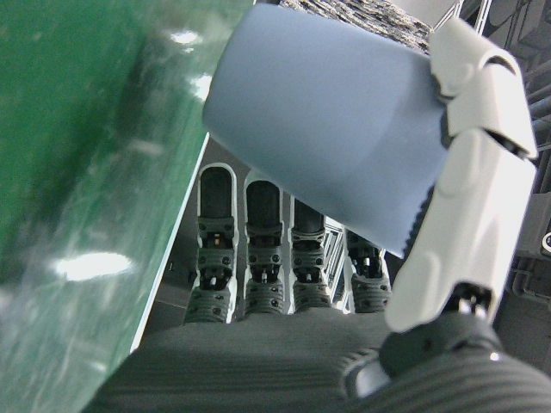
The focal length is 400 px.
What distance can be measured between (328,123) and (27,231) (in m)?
0.084

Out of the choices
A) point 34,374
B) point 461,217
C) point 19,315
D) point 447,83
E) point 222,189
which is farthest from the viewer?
point 222,189

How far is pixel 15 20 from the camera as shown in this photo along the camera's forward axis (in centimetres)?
6.9

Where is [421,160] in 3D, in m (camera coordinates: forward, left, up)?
(0.110, -0.040, 0.013)

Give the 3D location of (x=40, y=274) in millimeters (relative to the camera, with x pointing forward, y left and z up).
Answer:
(114, 68, -19)

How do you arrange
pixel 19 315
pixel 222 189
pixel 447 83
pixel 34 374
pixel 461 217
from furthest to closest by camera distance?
pixel 222 189 → pixel 34 374 → pixel 19 315 → pixel 447 83 → pixel 461 217

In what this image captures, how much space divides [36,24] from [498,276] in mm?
96

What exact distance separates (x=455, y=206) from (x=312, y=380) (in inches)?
1.61

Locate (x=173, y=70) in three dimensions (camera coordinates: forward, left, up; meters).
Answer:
(0.159, 0.041, 0.056)

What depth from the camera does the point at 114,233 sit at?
163 millimetres

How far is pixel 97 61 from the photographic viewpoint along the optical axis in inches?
3.99

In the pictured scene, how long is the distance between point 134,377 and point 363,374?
0.045 metres

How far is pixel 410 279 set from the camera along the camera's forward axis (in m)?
0.074

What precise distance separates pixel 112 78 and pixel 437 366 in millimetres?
107

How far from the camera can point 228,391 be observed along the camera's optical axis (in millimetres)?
73

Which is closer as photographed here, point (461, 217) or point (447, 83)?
point (461, 217)

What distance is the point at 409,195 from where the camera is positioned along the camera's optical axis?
0.115 metres

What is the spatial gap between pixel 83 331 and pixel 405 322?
14.8 cm

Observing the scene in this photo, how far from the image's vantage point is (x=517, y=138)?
7.3cm

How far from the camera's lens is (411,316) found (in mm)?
71

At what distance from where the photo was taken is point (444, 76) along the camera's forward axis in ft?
0.308

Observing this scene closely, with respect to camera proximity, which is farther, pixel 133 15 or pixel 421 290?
pixel 133 15

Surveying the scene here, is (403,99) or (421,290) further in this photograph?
(403,99)
